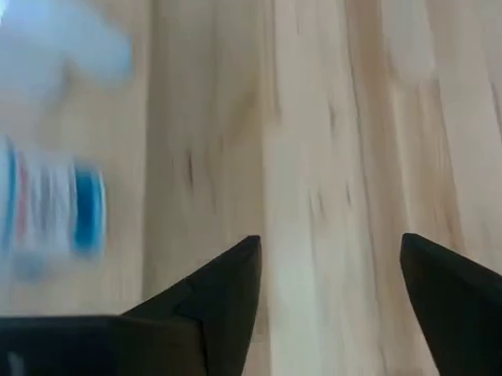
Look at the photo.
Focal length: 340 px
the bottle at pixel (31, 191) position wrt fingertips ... 13 cm left, 0 cm up, 5 cm forward
